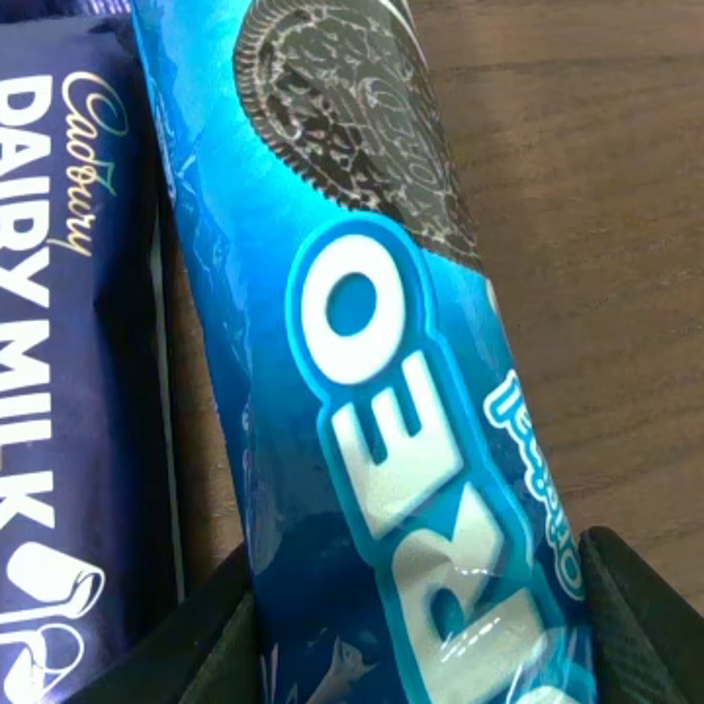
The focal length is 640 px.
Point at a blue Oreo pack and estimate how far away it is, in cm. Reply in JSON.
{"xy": [417, 564], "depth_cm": 7.1}
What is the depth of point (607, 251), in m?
0.122
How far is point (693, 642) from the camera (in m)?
0.062
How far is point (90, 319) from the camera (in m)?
0.095
